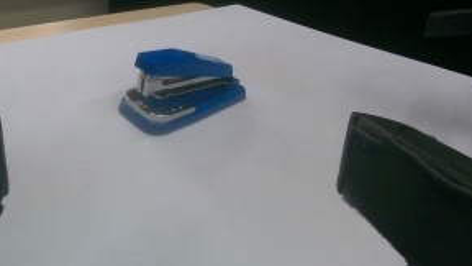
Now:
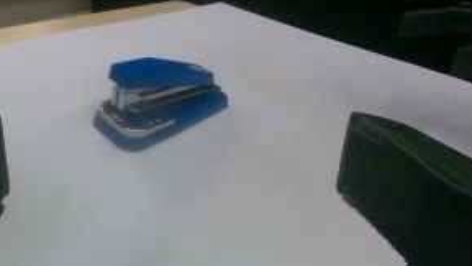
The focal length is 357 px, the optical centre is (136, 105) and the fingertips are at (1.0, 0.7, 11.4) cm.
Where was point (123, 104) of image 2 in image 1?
[148, 91]
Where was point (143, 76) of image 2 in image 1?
[167, 65]
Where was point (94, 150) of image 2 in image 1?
[119, 134]
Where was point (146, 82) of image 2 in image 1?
[170, 70]
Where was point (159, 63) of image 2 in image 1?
[182, 54]
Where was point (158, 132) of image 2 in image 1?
[180, 118]
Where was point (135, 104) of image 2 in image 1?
[158, 92]
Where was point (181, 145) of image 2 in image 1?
[202, 132]
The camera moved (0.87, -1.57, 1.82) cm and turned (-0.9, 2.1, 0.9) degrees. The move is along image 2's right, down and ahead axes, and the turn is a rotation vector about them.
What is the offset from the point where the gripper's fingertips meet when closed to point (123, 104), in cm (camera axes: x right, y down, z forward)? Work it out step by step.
Same point in image 1: (148, 91)
Lens distortion: small
Without the rotation = (148, 91) rotated by (0.9, -2.1, -0.9) degrees = (135, 85)
Parallax in y = 85 - 104 = -19 px
Pixels from centre = 85 - 105 = -20 px
Depth = (focal length * move down - pixels from centre * move ahead) / parallax = (357 * (-1.57) - (-20) * 1.82) / (-19) = (-560.49 - (-36.4)) / (-19) = -524.09 / (-19) = 27.6 cm
Right of the camera = (x - centre x) * depth / focal length = (123 - 136) * 27.6 / 357 = -1.0 cm
Down from the camera = (y - centre y) * depth / focal length = (104 - 105) * 27.6 / 357 = -0.1 cm
Offset = (right, down, depth) - fingertips = (-1.0, -0.1, 27.6) - (1.0, 0.7, 11.4) = (-2.0, -0.8, 16.2) cm
If I closed now, would that point be between the fingertips? no
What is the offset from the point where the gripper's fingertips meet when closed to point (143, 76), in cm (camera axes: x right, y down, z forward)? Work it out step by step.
Same point in image 1: (167, 65)
Lens distortion: small
Without the rotation = (167, 65) rotated by (0.9, -2.1, -0.9) degrees = (153, 59)
Parallax in y = 59 - 76 = -17 px
Pixels from centre = 59 - 105 = -46 px
Depth = (focal length * move down - pixels from centre * move ahead) / parallax = (357 * (-1.57) - (-46) * 1.82) / (-17) = (-560.49 - (-83.72)) / (-17) = -476.77 / (-17) = 28.0 cm
Right of the camera = (x - centre x) * depth / focal length = (143 - 136) * 28.0 / 357 = 0.5 cm
Down from the camera = (y - centre y) * depth / focal length = (76 - 105) * 28.0 / 357 = -2.3 cm
Offset = (right, down, depth) - fingertips = (0.5, -2.3, 28.0) - (1.0, 0.7, 11.4) = (-0.5, -3.0, 16.6) cm
If I closed now, would that point be between the fingertips? no
